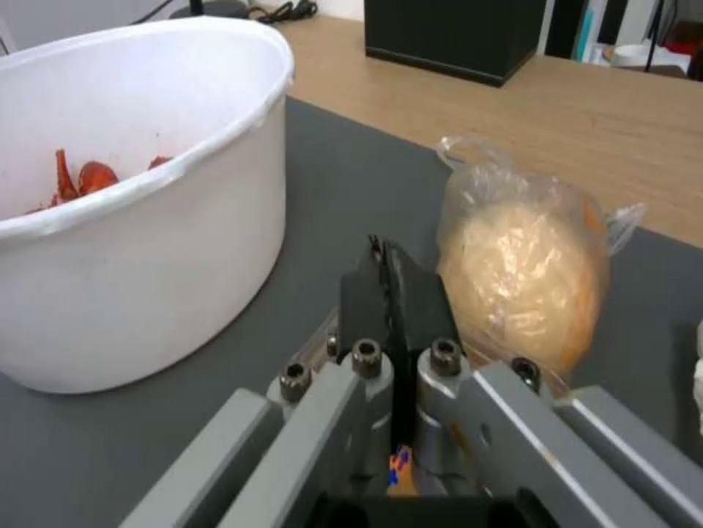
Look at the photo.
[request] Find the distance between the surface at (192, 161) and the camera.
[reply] roughly 146 mm
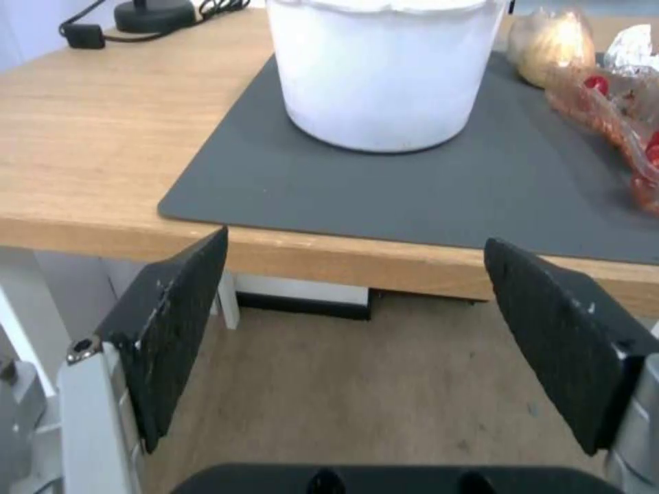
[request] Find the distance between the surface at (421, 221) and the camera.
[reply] roughly 234 mm
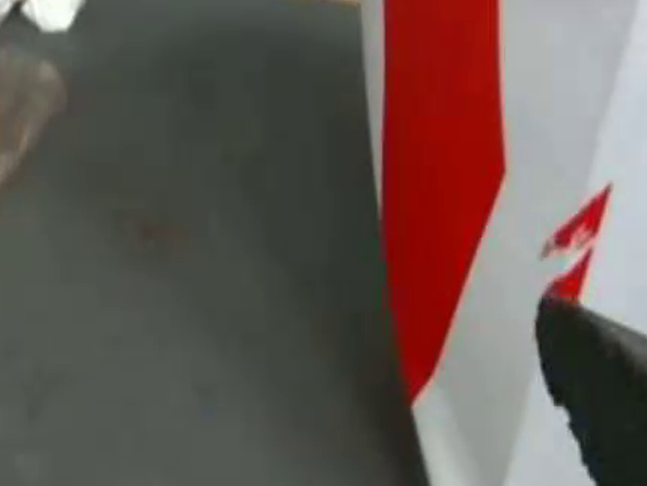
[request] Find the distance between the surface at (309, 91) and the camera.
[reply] roughly 420 mm
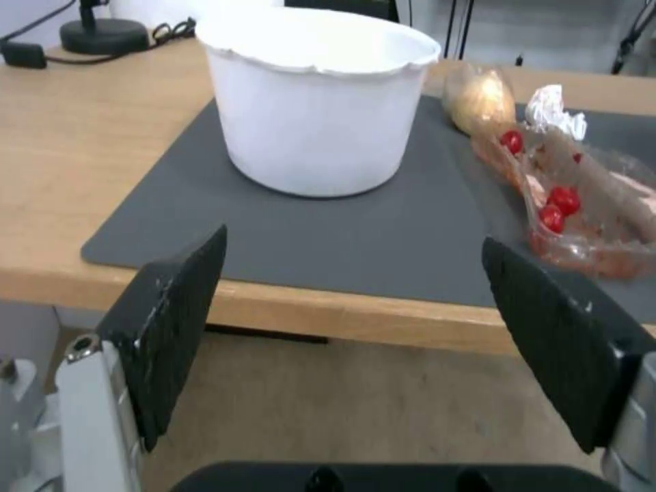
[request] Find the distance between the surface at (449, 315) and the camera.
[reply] roughly 223 mm
